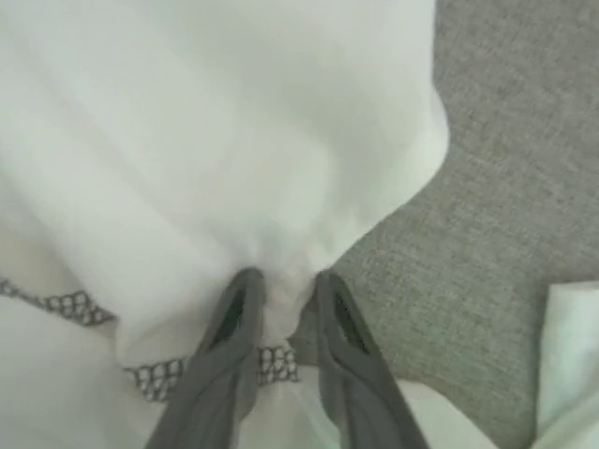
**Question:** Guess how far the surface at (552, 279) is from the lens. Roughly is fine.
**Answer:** Roughly 4 in.

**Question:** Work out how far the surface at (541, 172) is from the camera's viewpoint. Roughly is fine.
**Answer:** Its depth is about 4 in.

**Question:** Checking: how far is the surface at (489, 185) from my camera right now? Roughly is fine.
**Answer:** That's 4 in.

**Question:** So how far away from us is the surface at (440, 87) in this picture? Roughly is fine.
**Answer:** 4 in or so.

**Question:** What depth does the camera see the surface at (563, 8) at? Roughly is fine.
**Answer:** 4 in or so.

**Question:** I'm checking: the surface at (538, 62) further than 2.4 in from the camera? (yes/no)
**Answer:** yes

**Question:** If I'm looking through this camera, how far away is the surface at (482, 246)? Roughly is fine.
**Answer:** I'd say 4 in.

